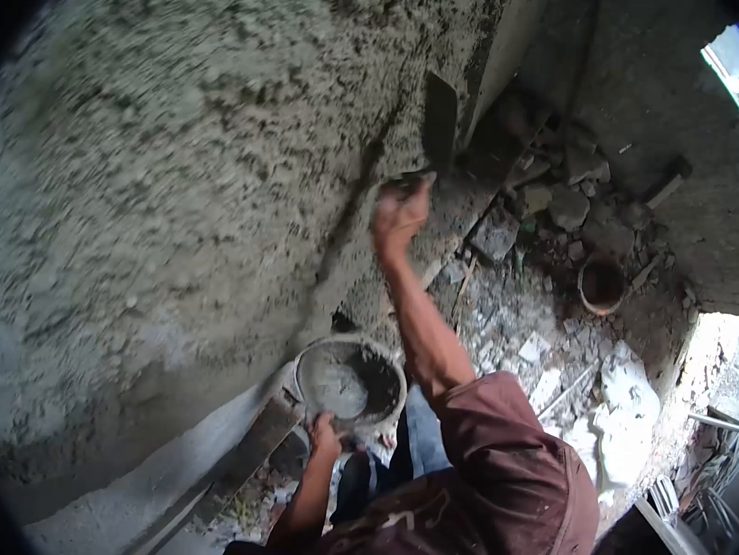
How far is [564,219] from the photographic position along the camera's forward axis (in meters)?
1.040

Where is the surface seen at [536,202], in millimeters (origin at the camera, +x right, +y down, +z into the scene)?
(707, -324, 1030)

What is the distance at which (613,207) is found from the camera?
3.023 ft

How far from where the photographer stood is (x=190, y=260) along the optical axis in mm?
201

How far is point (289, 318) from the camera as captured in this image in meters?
0.569

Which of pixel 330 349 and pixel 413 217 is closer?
pixel 413 217

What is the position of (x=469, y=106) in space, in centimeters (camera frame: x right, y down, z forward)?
(26.0, -45.6, 62.2)

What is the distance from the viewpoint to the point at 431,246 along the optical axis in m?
1.038

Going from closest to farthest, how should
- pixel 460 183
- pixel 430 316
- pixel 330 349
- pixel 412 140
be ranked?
pixel 430 316 → pixel 412 140 → pixel 330 349 → pixel 460 183

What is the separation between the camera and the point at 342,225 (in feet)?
1.648

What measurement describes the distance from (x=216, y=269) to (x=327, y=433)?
41.0 centimetres

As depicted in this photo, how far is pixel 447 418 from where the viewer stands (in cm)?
30.9

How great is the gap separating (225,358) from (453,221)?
0.897 metres

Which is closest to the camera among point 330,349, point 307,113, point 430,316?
point 307,113

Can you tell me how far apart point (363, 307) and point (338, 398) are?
0.406 metres

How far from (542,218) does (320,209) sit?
1148mm

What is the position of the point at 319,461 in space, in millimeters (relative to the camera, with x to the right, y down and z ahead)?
(-99, 349, 454)

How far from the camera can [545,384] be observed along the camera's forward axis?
1.126 metres

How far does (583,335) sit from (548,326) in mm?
220

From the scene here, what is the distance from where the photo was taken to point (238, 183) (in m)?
0.209

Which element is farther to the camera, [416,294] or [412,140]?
[412,140]

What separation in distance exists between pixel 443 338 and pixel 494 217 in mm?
876

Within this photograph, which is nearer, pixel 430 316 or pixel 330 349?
pixel 430 316
